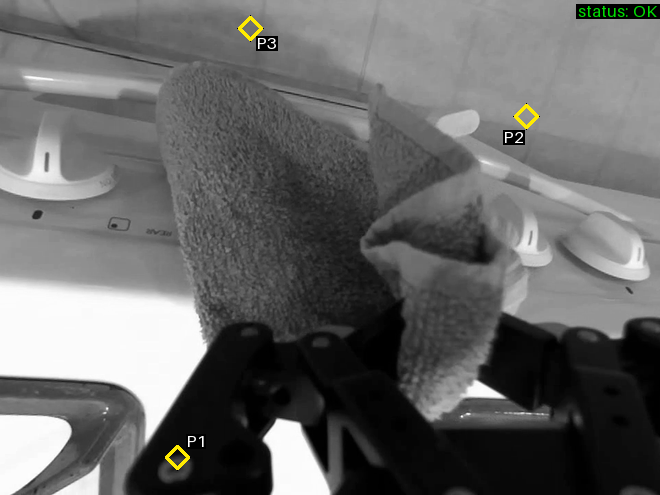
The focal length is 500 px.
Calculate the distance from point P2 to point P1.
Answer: Best guess: 1.268 metres.
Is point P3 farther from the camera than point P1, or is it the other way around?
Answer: Point P3 sits farther back.
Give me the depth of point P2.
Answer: Maybe 1.199 metres.
